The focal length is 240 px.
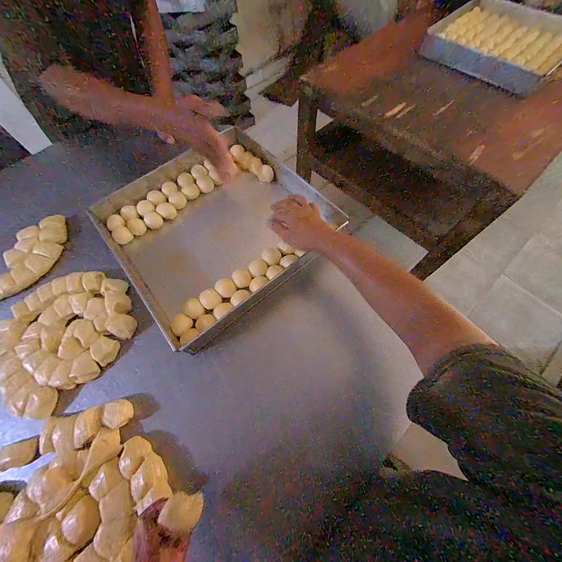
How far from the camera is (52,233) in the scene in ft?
1.868

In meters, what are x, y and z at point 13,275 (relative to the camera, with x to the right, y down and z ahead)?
(-0.590, -0.013, 0.529)

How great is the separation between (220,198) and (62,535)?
2.121 feet

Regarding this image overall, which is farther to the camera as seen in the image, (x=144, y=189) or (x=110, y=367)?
(x=144, y=189)

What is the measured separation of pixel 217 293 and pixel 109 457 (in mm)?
308

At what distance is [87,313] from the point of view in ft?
1.571

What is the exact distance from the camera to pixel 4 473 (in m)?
0.391

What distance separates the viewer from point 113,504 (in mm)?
354

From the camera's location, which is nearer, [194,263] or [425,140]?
[425,140]

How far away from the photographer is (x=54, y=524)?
346mm

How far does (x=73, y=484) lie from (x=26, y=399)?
179 mm

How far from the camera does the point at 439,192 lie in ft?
1.174

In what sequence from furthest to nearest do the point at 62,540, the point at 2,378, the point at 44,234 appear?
the point at 44,234, the point at 2,378, the point at 62,540

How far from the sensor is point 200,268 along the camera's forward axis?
1.713 feet

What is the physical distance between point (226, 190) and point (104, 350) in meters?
0.438

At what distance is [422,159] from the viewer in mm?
390

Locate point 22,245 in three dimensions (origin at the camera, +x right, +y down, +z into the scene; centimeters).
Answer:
(-60.2, -8.4, 55.8)

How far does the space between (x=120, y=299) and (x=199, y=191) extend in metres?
0.314

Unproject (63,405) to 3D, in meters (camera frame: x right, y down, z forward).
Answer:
(-0.384, 0.220, 0.424)

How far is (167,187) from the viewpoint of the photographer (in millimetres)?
605

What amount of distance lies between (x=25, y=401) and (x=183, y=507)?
13.81 inches

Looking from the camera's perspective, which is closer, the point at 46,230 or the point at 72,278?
the point at 72,278

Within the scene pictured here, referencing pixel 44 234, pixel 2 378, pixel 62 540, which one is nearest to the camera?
pixel 62 540
